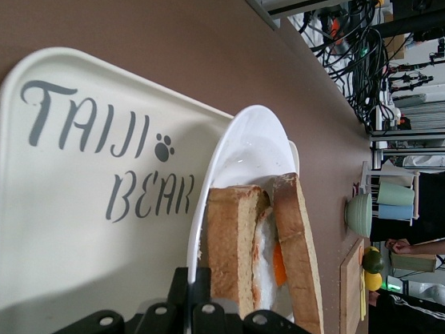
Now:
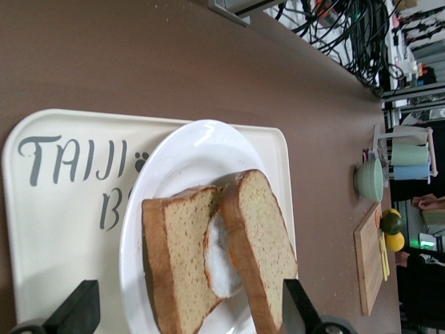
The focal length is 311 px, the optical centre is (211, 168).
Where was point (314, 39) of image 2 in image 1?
[325, 63]
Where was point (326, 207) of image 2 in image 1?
[322, 236]
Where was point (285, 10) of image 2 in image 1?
[308, 25]
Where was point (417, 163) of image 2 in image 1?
[402, 204]
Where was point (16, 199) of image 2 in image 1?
[7, 157]
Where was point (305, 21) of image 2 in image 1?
[321, 42]
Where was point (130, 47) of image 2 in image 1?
[167, 12]
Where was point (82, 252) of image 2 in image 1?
[79, 245]
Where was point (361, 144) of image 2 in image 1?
[352, 178]
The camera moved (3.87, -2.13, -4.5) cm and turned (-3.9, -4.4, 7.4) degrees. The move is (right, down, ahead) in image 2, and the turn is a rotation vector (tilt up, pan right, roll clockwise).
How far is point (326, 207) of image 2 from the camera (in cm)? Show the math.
Match in image 1: (322, 236)
Lens distortion: small
Without the rotation = (322, 236) rotated by (3.9, 4.4, -7.4) degrees = (355, 199)
Disparity in x = 355 − 326 = 29 px
Pixels from centre = 355 − 211 = 144 px
Depth = (focal length × move right − pixels from centre × move ahead) / disparity = (311 × 3.87 − 144 × (-4.5)) / 29 = (1203.57 − (-648)) / 29 = 1851.57 / 29 = 63.8 cm
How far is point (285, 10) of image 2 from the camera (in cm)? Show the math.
Match in image 1: (308, 25)
Lens distortion: small
Without the rotation = (308, 25) rotated by (3.9, 4.4, -7.4) degrees = (317, -19)
Disparity in x = 317 − 285 = 32 px
Pixels from centre = 317 − 211 = 106 px
Depth = (focal length × move right − pixels from centre × move ahead) / disparity = (311 × 3.87 − 106 × (-4.5)) / 32 = (1203.57 − (-477)) / 32 = 1680.57 / 32 = 52.5 cm
